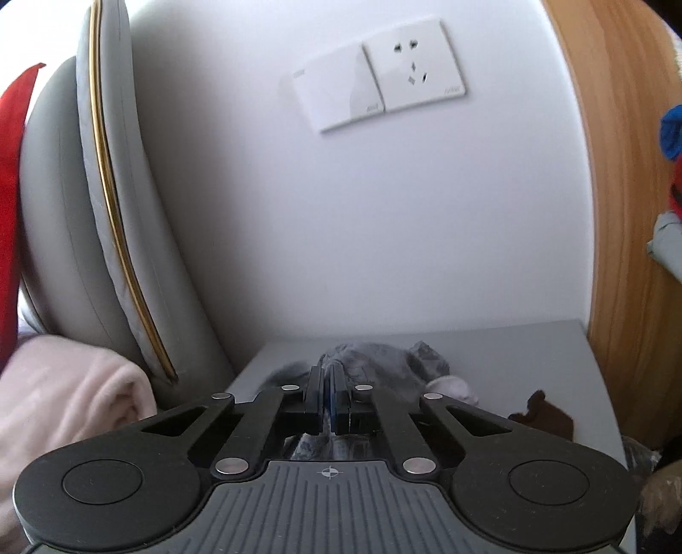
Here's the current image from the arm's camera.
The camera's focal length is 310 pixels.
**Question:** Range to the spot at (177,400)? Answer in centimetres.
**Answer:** The depth is 45.0 cm.

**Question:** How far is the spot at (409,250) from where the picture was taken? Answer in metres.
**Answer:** I'd estimate 0.364 m.

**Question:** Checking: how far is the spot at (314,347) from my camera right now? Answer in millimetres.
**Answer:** Approximately 467 mm.

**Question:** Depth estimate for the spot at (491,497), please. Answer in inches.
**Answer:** It's 1.7 in away.

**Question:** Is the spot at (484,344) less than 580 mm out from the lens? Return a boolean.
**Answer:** True

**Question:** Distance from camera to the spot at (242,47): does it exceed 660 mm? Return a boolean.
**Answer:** False

